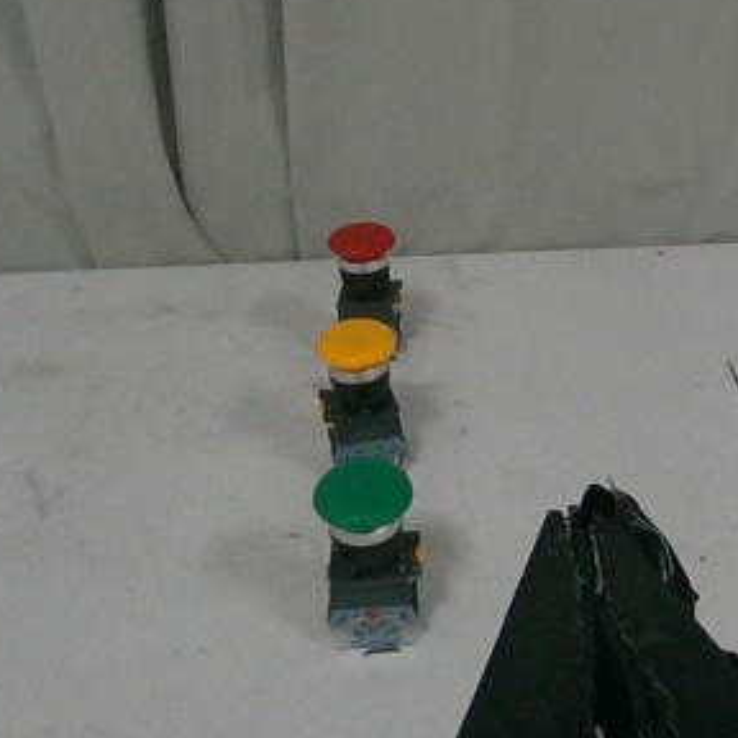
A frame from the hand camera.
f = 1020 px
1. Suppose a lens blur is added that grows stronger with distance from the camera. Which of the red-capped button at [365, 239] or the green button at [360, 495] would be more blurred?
The red-capped button.
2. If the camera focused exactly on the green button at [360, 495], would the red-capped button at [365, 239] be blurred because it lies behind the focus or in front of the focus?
Behind the focus.
